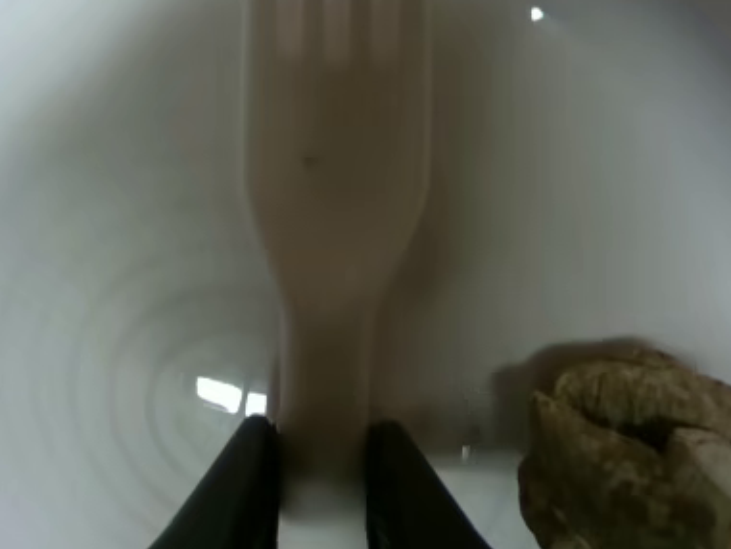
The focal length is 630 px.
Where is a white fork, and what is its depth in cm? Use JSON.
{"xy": [336, 114], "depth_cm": 8.5}
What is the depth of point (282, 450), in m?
0.095
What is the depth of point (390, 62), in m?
0.083
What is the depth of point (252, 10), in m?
0.084
